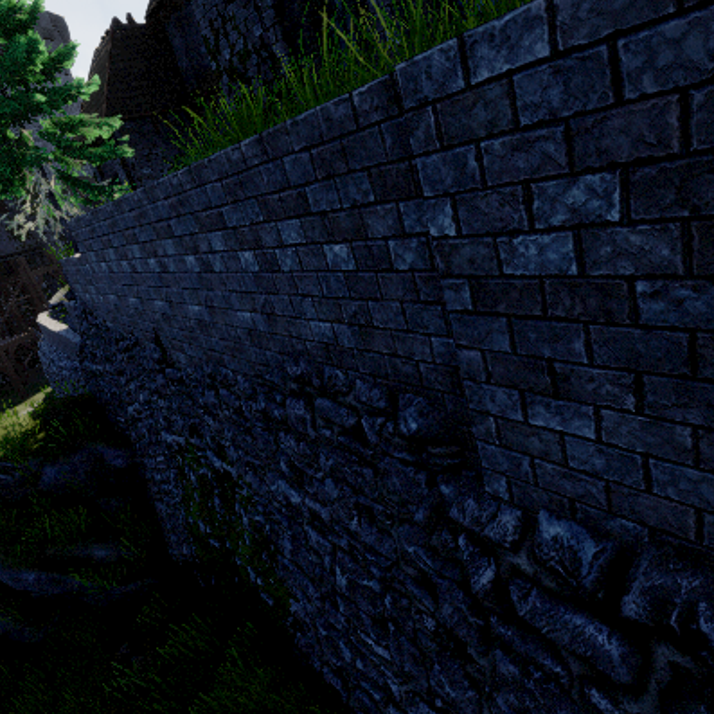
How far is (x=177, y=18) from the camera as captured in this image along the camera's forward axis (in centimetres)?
2169

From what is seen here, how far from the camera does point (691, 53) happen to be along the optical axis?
1.65m

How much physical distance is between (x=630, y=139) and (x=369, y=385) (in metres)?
2.61

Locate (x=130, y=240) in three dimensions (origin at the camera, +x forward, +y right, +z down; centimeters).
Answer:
(809, -288, -146)

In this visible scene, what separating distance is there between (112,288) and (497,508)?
8.90m

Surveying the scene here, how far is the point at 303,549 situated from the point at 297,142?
413cm

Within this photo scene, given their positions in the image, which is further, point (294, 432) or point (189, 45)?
point (189, 45)

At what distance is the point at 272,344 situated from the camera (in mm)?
5462

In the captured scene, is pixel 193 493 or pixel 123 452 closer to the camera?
pixel 193 493

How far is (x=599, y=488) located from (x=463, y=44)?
6.37 ft

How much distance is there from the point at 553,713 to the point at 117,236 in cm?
794

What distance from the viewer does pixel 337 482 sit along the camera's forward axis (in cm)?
496

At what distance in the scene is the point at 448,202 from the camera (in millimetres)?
2697

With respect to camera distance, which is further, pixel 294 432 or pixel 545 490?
pixel 294 432

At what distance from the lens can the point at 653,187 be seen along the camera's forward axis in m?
1.86

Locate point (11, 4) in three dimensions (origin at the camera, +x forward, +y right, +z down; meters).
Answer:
(15.89, -8.11, -8.27)

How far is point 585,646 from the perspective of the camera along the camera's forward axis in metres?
2.63

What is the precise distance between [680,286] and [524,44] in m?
1.01

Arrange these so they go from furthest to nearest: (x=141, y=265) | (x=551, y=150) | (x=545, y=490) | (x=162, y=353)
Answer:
(x=162, y=353) → (x=141, y=265) → (x=545, y=490) → (x=551, y=150)

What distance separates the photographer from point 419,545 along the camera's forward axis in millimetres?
3936

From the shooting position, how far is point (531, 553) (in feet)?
9.84

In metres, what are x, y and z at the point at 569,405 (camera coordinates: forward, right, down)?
(2.50, 0.97, 0.22)

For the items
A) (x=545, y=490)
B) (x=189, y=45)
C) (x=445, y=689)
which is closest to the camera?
(x=545, y=490)
